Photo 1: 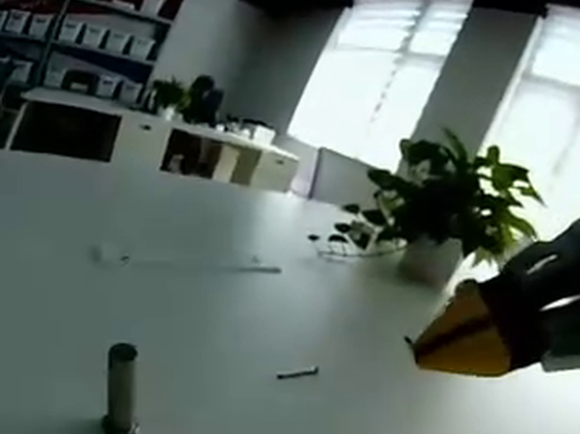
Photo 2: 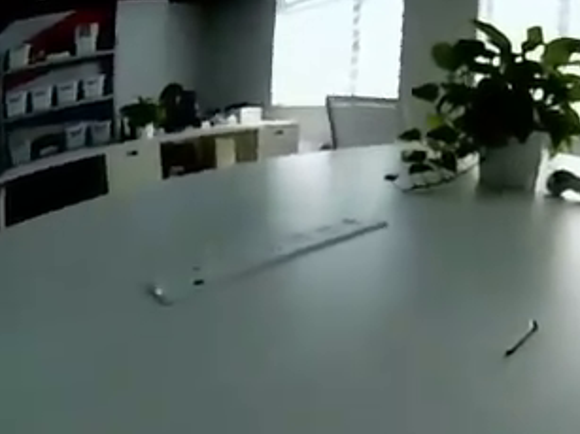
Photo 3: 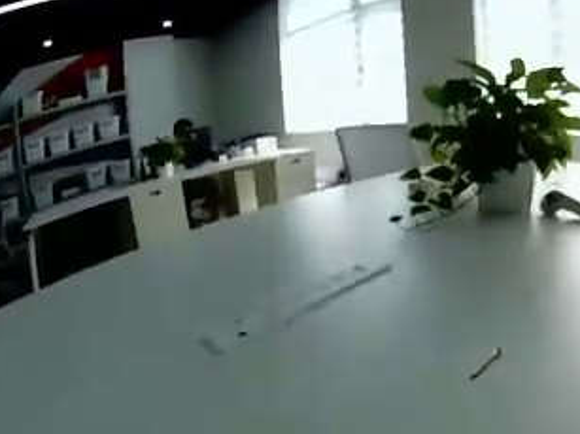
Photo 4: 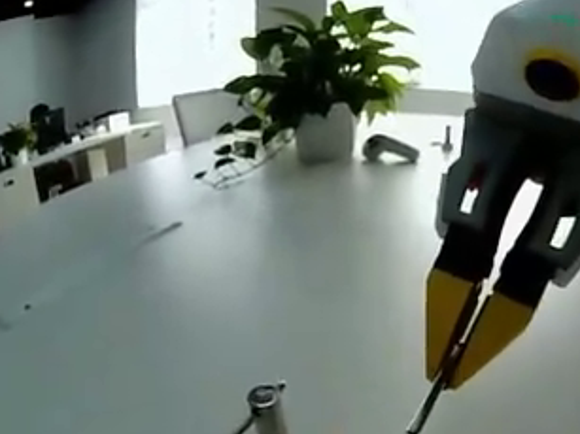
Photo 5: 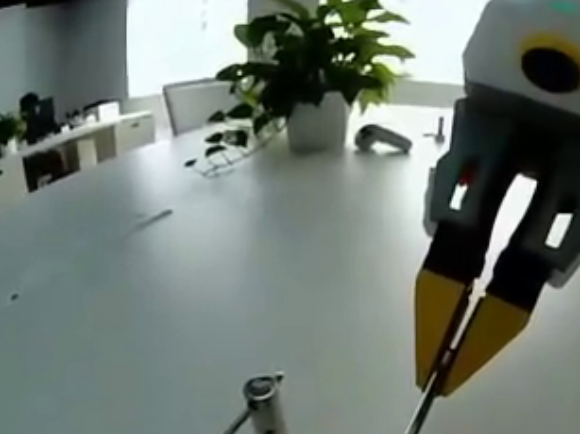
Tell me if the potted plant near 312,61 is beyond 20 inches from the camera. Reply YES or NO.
YES
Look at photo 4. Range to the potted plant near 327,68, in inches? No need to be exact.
32 inches
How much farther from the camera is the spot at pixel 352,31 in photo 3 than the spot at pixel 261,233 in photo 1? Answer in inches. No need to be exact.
103 inches
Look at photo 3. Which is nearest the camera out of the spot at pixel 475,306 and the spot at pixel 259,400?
the spot at pixel 259,400
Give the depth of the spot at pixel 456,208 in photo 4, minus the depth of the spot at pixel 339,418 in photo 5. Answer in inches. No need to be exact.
-1 inch
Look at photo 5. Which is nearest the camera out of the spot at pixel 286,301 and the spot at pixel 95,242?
the spot at pixel 286,301
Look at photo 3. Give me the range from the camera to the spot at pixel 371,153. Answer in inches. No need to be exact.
69 inches
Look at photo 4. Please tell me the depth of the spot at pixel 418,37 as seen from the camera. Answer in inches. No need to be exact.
89 inches
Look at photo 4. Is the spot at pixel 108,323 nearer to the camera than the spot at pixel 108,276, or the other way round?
the spot at pixel 108,323
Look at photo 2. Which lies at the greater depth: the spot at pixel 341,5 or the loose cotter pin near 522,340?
the spot at pixel 341,5
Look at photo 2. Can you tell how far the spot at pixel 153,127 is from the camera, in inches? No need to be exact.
123 inches
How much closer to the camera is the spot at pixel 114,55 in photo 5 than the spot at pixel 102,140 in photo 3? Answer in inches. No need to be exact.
25 inches
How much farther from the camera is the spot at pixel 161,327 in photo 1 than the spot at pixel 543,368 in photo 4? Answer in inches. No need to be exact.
6 inches
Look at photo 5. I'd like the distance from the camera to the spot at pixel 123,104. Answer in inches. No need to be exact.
163 inches
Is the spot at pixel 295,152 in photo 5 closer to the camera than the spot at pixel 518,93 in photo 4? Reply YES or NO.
NO
